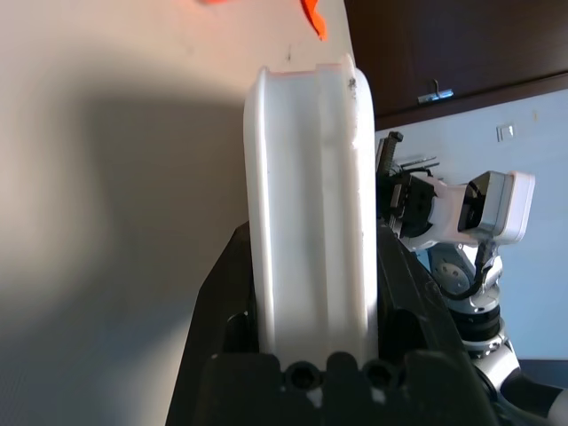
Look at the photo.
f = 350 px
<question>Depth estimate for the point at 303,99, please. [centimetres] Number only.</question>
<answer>8.0</answer>
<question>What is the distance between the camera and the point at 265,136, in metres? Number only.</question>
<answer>0.081</answer>
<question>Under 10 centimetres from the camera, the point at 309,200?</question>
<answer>yes</answer>
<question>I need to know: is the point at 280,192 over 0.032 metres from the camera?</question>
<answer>yes</answer>
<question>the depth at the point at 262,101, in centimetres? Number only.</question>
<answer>8.1</answer>
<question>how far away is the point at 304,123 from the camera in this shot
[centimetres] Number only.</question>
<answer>8.0</answer>
